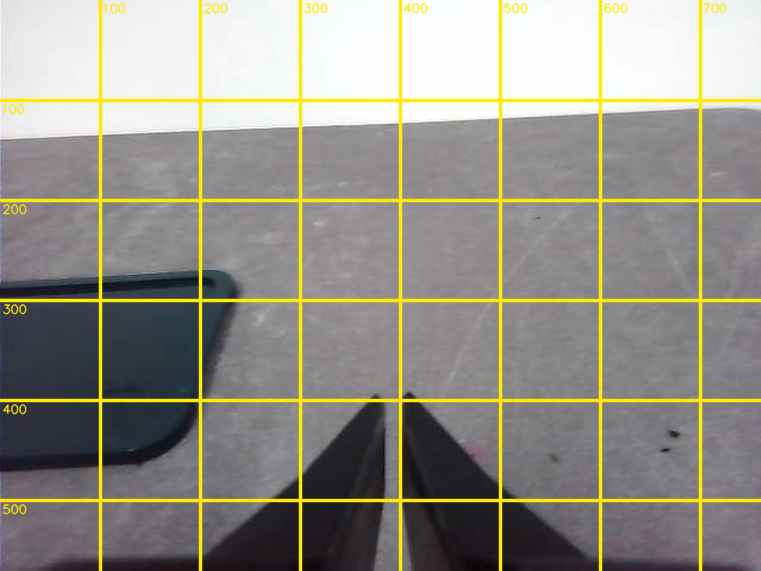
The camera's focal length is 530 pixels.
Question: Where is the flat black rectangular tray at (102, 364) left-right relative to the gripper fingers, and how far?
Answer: Best guess: 167 mm to the left.

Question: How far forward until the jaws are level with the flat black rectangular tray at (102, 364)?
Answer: It's 170 mm.

